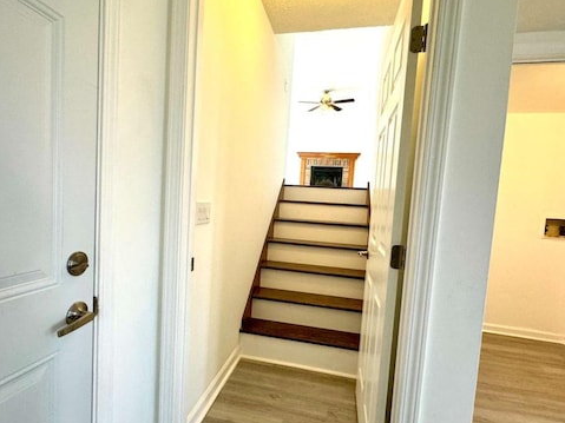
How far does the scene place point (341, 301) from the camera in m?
2.62

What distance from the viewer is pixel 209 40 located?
5.05 feet

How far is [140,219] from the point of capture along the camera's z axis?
1047 millimetres

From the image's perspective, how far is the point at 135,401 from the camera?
3.50 feet

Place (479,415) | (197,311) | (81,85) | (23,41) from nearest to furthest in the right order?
(23,41) < (81,85) < (197,311) < (479,415)

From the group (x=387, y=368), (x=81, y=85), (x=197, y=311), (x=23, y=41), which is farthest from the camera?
(x=197, y=311)

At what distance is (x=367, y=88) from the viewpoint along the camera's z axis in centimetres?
631

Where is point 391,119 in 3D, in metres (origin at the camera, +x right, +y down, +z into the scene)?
(0.48, -0.41, 1.42)

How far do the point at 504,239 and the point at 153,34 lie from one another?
3.72 m

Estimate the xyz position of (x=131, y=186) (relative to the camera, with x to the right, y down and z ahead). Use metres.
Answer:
(-0.50, -0.08, 0.98)

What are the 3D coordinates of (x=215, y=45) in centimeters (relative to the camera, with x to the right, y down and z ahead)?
(-36, -86, 162)

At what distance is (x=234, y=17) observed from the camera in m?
1.82

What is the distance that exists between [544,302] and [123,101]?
4.18 m

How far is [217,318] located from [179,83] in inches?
55.0

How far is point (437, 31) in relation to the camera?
968 millimetres

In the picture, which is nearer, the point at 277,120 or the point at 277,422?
the point at 277,422

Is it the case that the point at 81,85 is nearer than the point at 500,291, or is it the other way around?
the point at 81,85

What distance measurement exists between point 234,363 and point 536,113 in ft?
12.2

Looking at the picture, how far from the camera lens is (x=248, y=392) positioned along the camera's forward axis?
1944mm

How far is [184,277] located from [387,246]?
0.80 metres

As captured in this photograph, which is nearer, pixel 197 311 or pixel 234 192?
pixel 197 311

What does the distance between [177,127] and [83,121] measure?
39 centimetres

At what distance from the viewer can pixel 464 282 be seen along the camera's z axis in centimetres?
97
